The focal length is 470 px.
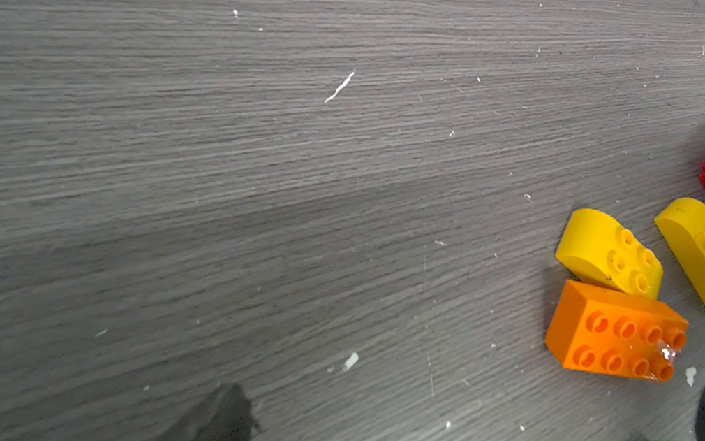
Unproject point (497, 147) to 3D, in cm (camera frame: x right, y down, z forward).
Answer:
(8.0, -3.7, 24.7)

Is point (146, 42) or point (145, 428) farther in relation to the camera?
point (146, 42)

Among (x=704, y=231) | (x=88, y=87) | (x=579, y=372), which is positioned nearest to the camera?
(x=88, y=87)

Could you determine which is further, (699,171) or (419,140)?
(699,171)

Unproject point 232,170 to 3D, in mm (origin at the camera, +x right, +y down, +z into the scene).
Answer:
(-46, -20, 205)

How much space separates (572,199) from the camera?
0.823 feet

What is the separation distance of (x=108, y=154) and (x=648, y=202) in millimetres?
284

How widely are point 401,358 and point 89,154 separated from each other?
0.446 feet

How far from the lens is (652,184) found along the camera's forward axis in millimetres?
273

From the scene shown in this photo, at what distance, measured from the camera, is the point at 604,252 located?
223mm

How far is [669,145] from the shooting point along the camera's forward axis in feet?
0.955

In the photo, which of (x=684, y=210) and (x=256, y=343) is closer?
(x=256, y=343)

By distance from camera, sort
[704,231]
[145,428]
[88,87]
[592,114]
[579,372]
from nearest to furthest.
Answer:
[145,428] → [88,87] → [579,372] → [704,231] → [592,114]

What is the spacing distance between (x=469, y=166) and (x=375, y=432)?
0.121 metres

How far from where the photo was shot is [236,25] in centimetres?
22.5

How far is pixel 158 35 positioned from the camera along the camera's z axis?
214 mm

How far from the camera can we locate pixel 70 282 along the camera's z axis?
18.2 centimetres

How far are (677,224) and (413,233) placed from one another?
0.169 meters

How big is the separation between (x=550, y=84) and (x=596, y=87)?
0.138ft

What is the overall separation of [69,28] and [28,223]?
7.4cm

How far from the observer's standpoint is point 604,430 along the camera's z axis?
0.215 metres

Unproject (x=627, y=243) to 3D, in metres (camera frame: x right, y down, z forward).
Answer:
(0.145, 0.013, 0.226)

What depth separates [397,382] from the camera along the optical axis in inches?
7.80
